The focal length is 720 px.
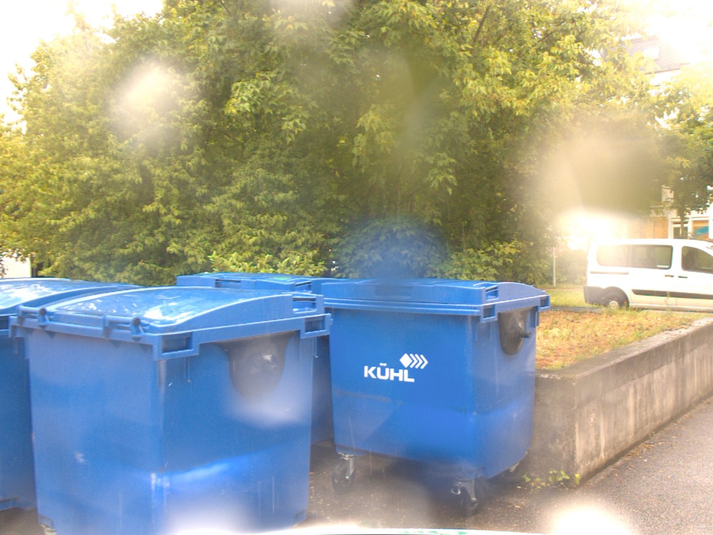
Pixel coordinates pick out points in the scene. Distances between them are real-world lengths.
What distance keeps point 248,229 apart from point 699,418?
16.5 ft

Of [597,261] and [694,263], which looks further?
[597,261]

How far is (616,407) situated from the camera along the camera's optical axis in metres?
5.12

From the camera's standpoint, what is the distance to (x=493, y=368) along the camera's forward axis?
4074 millimetres

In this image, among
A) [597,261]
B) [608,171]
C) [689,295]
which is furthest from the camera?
[597,261]

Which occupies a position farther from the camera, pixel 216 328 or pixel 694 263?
pixel 694 263

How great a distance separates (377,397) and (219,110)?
5.45m

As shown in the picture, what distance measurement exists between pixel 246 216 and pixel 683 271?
12909 mm

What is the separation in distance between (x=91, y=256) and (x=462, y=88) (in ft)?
16.3

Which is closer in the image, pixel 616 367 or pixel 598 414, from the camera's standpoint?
pixel 598 414

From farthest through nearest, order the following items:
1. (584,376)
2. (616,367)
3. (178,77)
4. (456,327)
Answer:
(178,77) → (616,367) → (584,376) → (456,327)

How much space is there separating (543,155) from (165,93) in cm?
488

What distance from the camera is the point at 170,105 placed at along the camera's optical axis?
880 cm

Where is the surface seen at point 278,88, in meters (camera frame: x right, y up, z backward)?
(-0.82, 1.78, -7.52)

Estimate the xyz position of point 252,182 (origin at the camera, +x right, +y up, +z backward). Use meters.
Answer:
(-1.20, 0.94, -8.35)

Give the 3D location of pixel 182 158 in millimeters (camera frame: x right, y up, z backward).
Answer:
(-2097, 1249, -8697)

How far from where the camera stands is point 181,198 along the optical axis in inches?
343

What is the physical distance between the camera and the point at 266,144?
8.92m

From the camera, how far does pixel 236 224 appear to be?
854 centimetres

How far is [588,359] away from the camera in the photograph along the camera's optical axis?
5.43m

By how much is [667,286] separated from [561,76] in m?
11.7

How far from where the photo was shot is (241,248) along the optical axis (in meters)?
8.46

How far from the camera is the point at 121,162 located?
8.46 m
